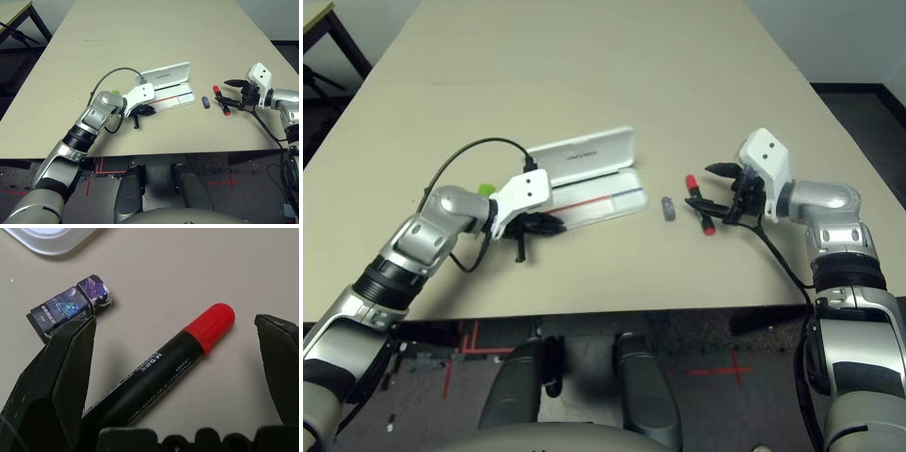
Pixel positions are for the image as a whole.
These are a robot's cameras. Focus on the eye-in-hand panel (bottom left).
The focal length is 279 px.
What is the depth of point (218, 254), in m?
0.185
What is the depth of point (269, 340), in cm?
10.7
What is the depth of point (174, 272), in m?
0.176
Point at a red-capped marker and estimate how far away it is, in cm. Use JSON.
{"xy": [172, 352], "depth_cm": 14.1}
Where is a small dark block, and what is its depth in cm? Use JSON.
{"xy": [72, 305], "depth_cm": 14.5}
